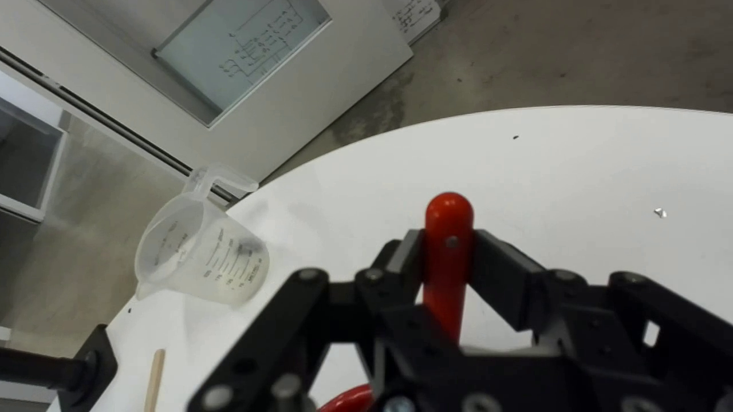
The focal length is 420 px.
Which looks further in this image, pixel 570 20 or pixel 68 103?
pixel 570 20

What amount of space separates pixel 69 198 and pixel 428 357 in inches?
140.15

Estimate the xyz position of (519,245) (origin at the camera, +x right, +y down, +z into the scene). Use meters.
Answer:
(0.098, 0.025, 0.267)

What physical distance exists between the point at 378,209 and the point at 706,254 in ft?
0.697

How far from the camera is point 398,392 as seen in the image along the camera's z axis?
0.077m

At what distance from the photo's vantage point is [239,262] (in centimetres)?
35.9

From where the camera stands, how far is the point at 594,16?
1.227m

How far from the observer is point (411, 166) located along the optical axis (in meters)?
0.350

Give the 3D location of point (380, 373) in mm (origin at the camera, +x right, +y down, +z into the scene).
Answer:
(3, 40, 100)

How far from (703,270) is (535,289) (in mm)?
149

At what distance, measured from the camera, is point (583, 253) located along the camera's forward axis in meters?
0.244

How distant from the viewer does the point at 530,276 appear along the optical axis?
0.122 m

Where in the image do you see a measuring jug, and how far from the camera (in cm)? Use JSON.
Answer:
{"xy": [223, 257], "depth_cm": 34.5}

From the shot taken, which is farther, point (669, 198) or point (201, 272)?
point (201, 272)

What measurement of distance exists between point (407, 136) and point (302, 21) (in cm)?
128.3

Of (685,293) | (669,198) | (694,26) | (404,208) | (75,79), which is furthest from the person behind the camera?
(75,79)

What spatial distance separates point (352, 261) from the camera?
33.8 centimetres

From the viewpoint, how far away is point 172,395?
0.382m
